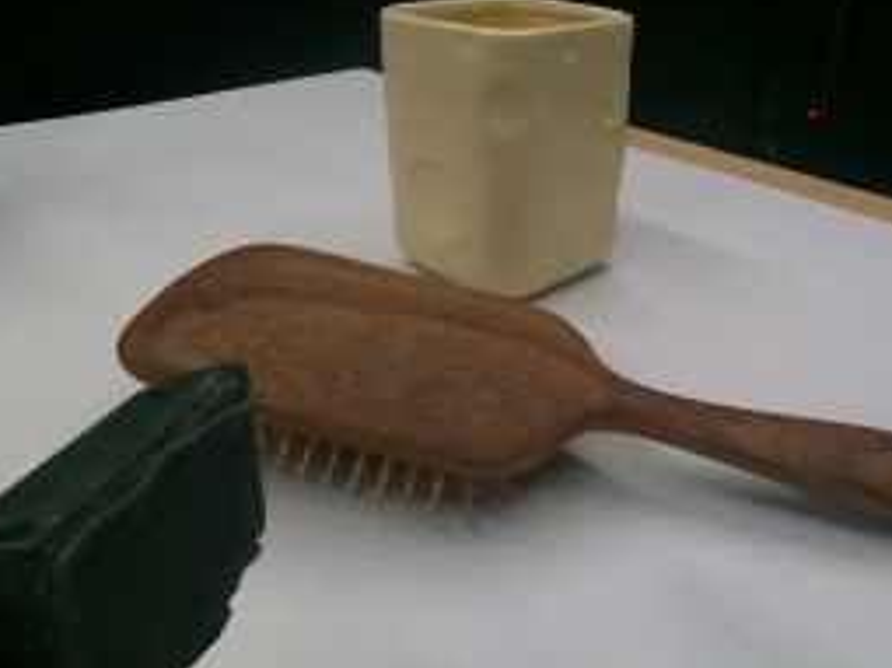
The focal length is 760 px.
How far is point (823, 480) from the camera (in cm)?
20.5
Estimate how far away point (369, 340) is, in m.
0.21
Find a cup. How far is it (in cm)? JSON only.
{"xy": [505, 141], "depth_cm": 27.8}
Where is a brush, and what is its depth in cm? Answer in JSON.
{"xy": [432, 379], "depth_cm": 20.0}
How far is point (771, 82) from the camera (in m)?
1.75
